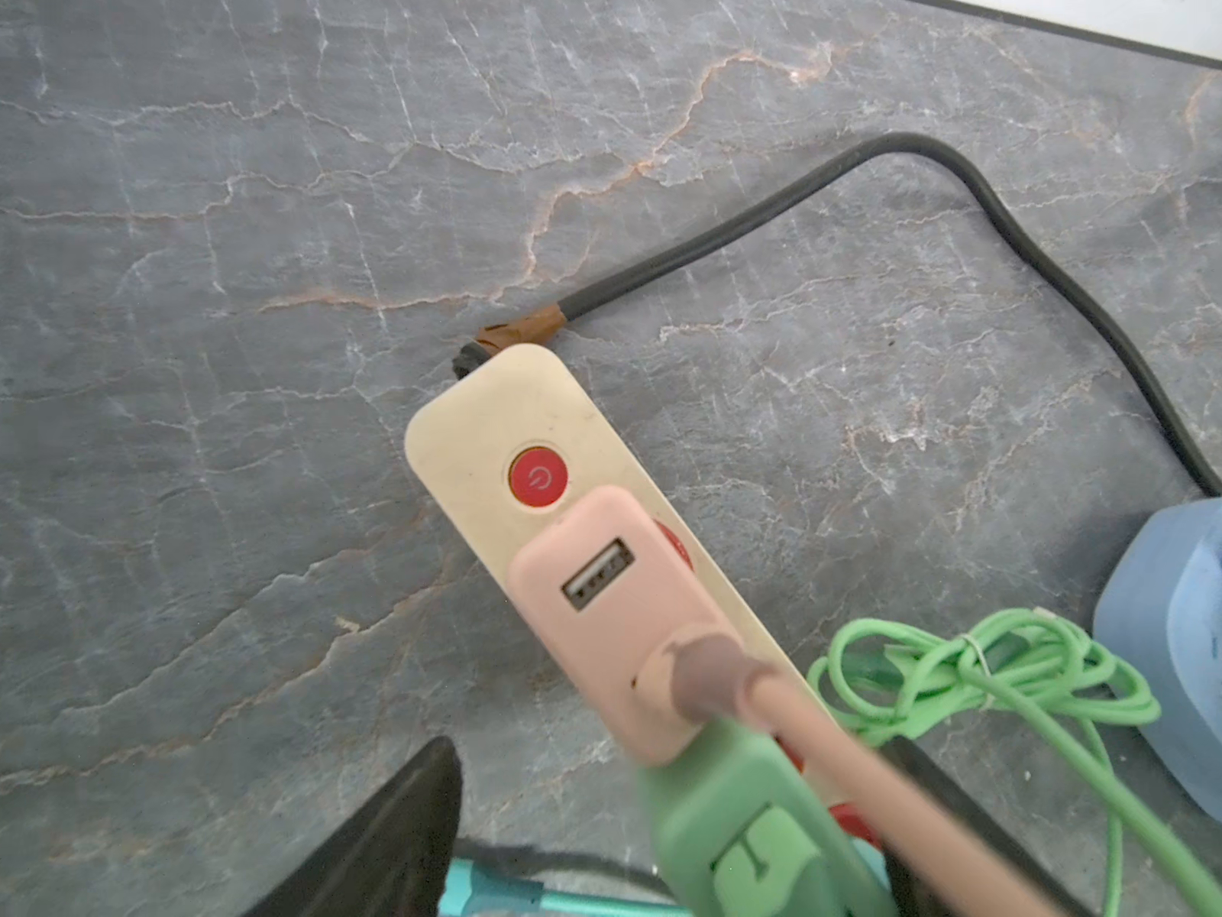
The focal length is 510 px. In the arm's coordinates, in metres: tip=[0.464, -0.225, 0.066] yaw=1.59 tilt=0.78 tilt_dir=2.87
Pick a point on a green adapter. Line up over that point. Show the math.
Green adapter: at (735, 843)
Spot straight below the gripper: (668, 754)
Offset right in the picture ≈ 0.006 m
Offset up in the picture ≈ -0.009 m
Picture right, in the arm's axes = (cos(yaw), sin(yaw)) = (cos(1.59), sin(1.59)) = (-0.019, 1.000)
Picture up, in the arm's axes = (-sin(yaw), cos(yaw)) = (-1.000, -0.019)
Move = offset right × picture right + offset up × picture up = 0.006 × (-0.019, 1.000) + (-0.009) × (-1.000, -0.019) = (0.009, 0.006) m
Target = tip + move = (0.464, -0.225) + (0.009, 0.006) = (0.473, -0.219) m
Distance to move = √(0.009² + 0.006²) = 0.011 m
Lined up before moving (within 0.02 m)? 0.011 < 0.02, so yes
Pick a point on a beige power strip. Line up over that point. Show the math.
Beige power strip: at (488, 414)
Spot straight below the gripper: (668, 754)
Offset right in the picture ≈ -0.040 m
Offset up in the picture ≈ 0.071 m
Picture right, in the arm's axes = (cos(yaw), sin(yaw)) = (cos(1.59), sin(1.59)) = (-0.019, 1.000)
Picture up, in the arm's axes = (-sin(yaw), cos(yaw)) = (-1.000, -0.019)
Move = offset right × picture right + offset up × picture up = -0.040 × (-0.019, 1.000) + 0.071 × (-1.000, -0.019) = (-0.070, -0.041) m
Target = tip + move = (0.464, -0.225) + (-0.070, -0.041) = (0.394, -0.266) m
Distance to move = √((-0.070)² + (-0.041)²) = 0.081 m
Lined up before moving (within 0.02 m)? 0.081 ≥ 0.02, so no
